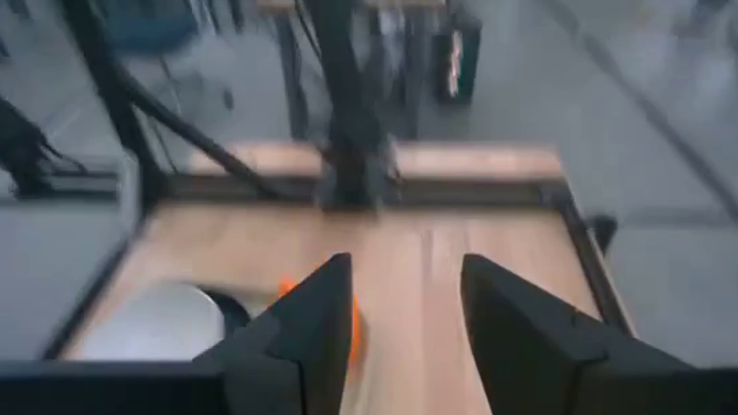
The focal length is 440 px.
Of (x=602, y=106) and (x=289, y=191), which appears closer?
(x=289, y=191)

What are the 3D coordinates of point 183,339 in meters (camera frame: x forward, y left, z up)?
(0.510, 0.221, -0.158)

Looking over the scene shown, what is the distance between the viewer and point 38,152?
758 mm

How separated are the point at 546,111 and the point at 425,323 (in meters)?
2.416

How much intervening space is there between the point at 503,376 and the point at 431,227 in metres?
0.619

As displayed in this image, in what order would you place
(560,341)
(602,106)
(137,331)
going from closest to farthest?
(560,341) → (137,331) → (602,106)

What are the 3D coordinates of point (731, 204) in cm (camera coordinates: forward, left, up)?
(200.5, -167.8, 1.2)

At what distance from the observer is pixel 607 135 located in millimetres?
2437

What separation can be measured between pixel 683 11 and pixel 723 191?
2.471 metres

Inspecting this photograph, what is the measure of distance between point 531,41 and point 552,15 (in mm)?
620

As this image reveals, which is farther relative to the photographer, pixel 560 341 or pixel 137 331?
pixel 137 331

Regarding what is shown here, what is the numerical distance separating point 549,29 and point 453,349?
145.01 inches

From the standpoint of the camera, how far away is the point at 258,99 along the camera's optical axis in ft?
8.041

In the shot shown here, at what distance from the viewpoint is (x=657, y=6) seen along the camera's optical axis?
3824mm

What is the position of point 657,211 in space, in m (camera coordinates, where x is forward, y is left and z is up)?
(1.995, -1.327, -0.019)

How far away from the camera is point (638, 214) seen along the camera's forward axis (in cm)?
198.4

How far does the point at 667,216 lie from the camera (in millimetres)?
1964

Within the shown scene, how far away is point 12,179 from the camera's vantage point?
2.510 feet

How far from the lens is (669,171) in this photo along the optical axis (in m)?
2.197

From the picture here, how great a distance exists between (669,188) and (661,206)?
159 mm

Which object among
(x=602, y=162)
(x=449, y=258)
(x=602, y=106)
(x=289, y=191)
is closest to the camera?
(x=449, y=258)

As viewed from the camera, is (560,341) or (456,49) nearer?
(560,341)

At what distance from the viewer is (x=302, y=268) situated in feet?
2.105
